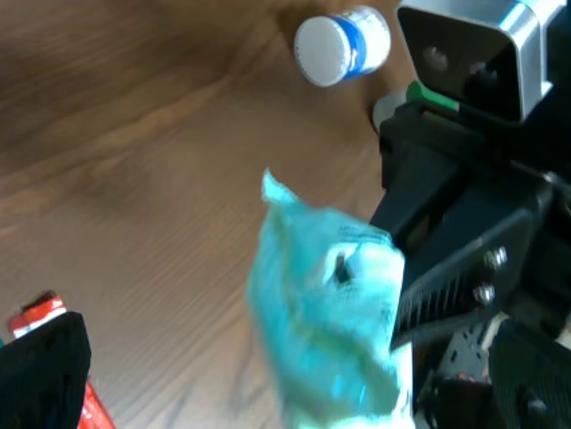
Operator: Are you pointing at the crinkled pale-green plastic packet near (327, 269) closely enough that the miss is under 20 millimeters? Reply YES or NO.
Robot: YES
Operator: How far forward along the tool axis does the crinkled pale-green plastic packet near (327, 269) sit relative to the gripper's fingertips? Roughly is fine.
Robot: Around 0.03 meters forward.
